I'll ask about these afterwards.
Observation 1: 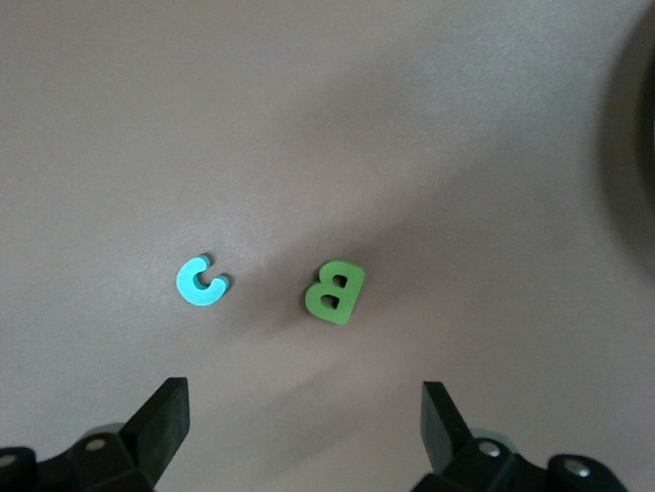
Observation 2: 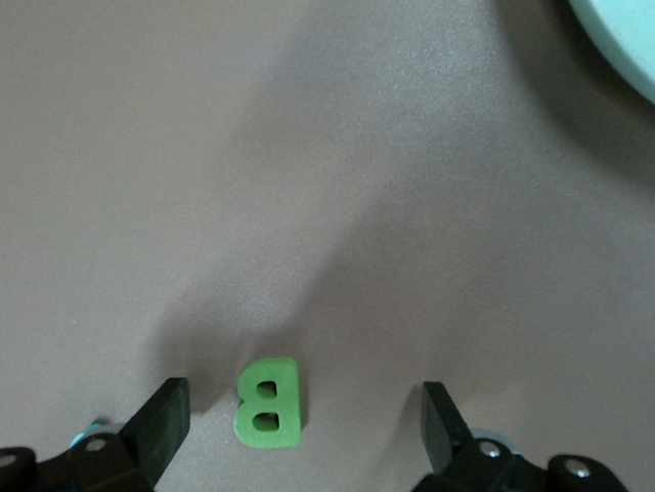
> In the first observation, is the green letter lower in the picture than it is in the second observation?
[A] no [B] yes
[A]
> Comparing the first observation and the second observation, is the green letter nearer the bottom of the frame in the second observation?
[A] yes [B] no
[A]
